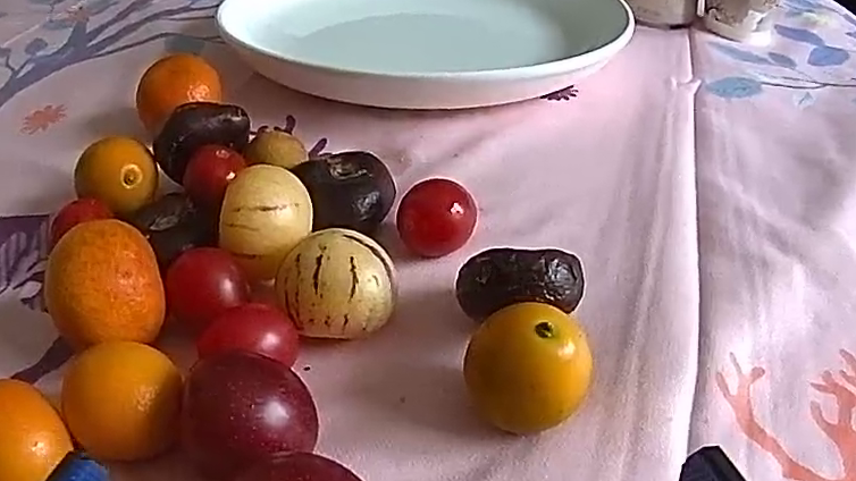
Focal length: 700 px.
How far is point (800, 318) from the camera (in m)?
0.228
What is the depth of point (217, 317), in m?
0.224
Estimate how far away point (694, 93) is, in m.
0.376
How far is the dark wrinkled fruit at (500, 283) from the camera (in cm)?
22.0
